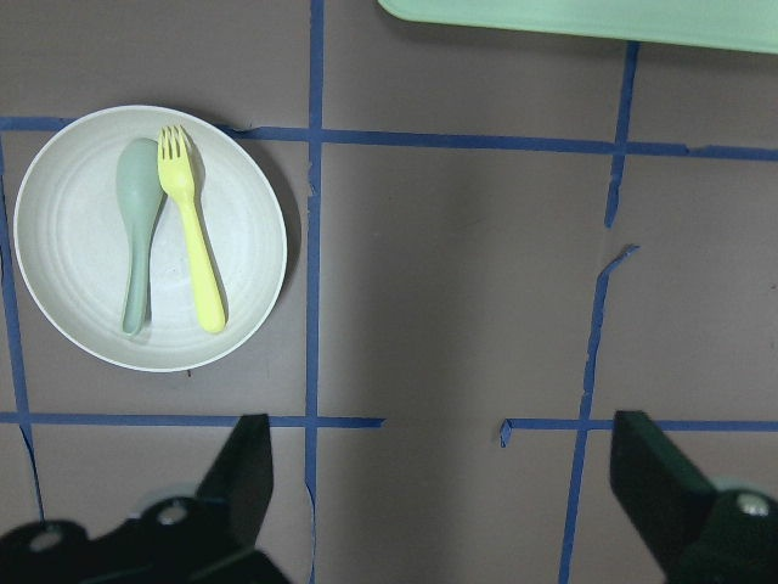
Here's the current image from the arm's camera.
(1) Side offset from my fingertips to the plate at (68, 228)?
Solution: 27.2 centimetres to the left
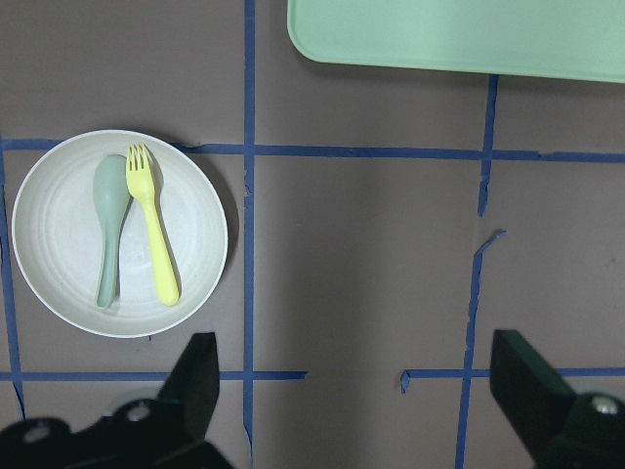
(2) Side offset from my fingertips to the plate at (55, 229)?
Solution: 27.6 centimetres to the left
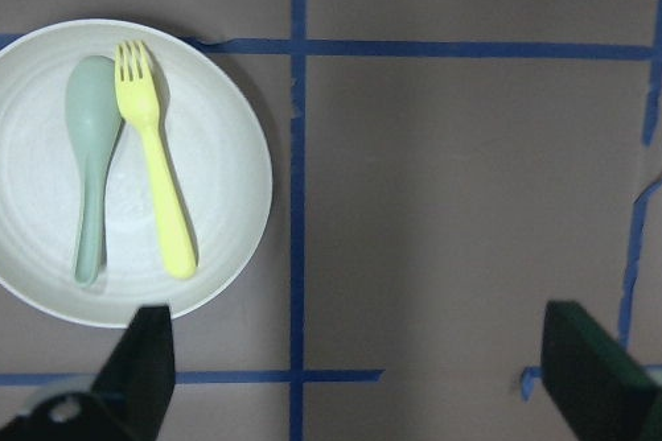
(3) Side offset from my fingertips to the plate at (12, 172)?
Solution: 21.2 centimetres to the left
